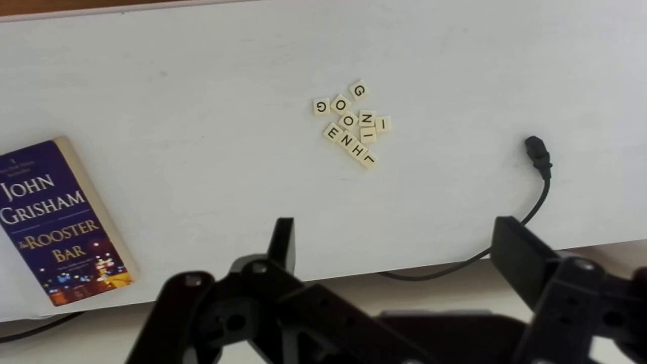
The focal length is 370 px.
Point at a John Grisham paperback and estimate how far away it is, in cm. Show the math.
Location: (55, 217)
Edge pixels: (17, 150), (95, 295)
Apparent size = sqrt((95 - 17)**2 + (295 - 150)**2) = 165 px
Real size ~ 19.1 cm
Distance = focal length * real size / apparent size = 370 * 19.1 / 165 = 42.8 cm
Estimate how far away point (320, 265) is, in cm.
50.7
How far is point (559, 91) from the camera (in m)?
0.453
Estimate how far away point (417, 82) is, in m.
0.438
